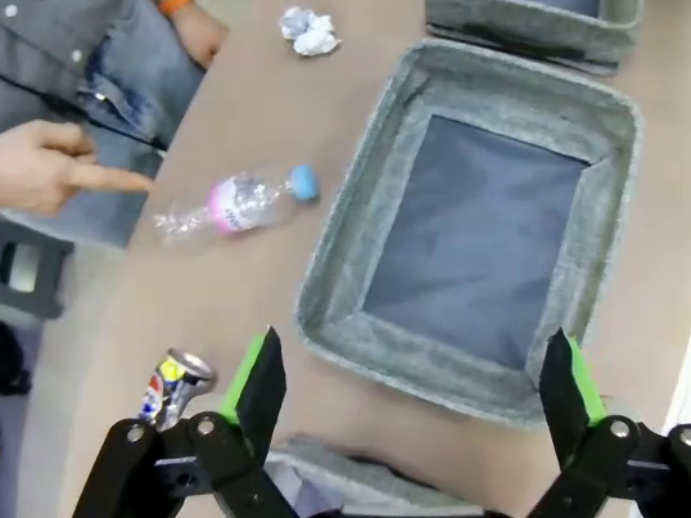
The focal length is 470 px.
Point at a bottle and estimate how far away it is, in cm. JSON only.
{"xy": [245, 202], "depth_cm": 46.2}
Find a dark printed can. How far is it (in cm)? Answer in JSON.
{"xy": [183, 377], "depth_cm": 42.0}
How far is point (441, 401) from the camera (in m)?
0.339
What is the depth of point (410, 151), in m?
0.475
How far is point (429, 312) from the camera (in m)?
0.435
